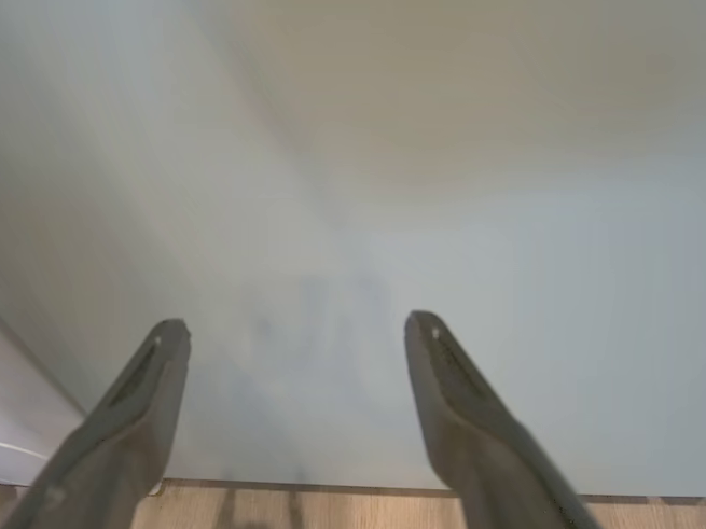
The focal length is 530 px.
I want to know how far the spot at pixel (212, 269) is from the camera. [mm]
204 mm

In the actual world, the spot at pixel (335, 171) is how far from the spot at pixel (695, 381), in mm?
211 mm

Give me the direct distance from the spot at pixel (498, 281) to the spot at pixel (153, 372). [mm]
150 mm

